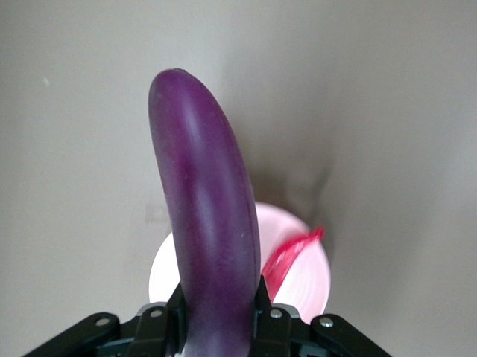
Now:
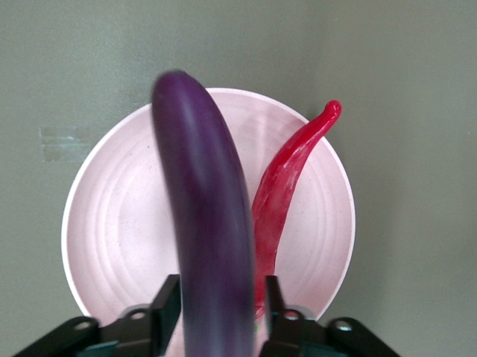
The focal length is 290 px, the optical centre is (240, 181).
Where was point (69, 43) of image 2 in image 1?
hidden
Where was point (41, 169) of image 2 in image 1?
[141, 226]
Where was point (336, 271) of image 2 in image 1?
hidden
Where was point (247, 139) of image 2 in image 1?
[267, 228]
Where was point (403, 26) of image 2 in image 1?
[396, 161]
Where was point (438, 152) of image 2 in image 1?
[410, 250]
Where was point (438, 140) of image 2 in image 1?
[411, 242]
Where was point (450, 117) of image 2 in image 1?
[424, 227]
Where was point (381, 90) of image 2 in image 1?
[371, 203]
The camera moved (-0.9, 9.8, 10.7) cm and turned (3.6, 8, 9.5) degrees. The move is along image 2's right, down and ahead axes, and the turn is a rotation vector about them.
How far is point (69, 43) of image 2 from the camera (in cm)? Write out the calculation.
Same point in image 1: hidden, so can't triangulate
Depth ≈ 18.6 cm
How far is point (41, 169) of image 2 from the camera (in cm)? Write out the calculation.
Same point in image 1: (141, 226)
Lens distortion: small
Without the rotation = (141, 226) rotated by (-3.6, -8, -9.5) degrees = (103, 269)
Disparity in y = 269 - 169 = 100 px
Pixels from centre = 269 - 181 = 88 px
Depth = (focal length × move down - pixels from centre × move ahead) / disparity = (290 × 9.8 - 88 × 10.7) / 100 = (2842 - 941.6) / 100 = 1900.4 / 100 = 19.0 cm
